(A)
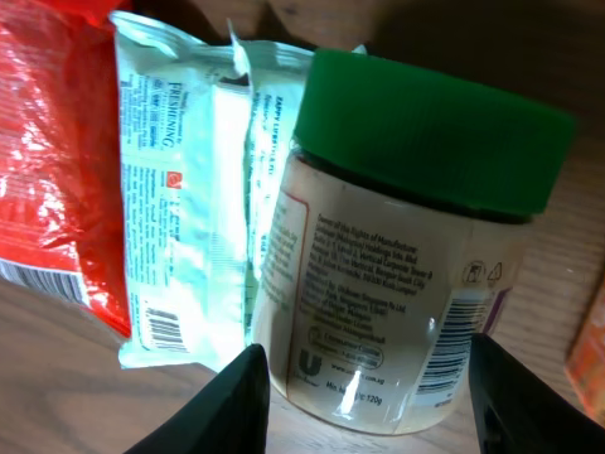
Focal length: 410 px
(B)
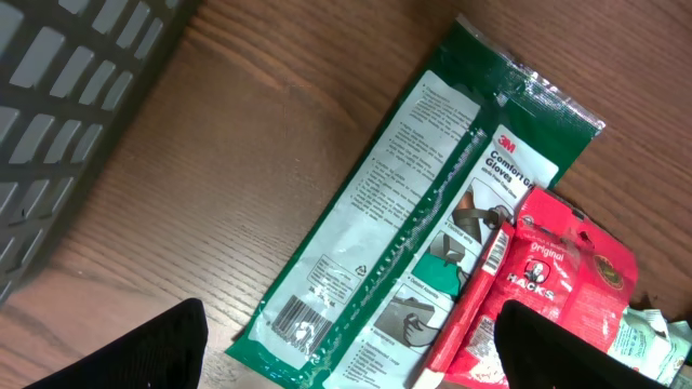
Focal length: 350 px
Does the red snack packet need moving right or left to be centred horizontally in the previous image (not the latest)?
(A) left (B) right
(B)
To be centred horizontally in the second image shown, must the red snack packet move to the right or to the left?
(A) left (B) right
(A)
